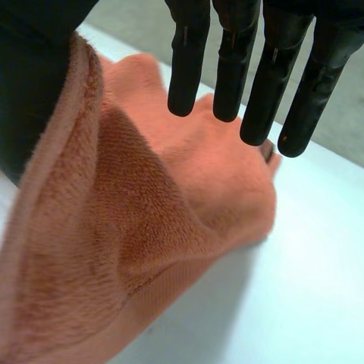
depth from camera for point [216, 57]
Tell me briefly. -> 613mm from the camera.
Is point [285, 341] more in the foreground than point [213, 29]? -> yes
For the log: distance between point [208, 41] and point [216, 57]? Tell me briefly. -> My estimate is 36mm.
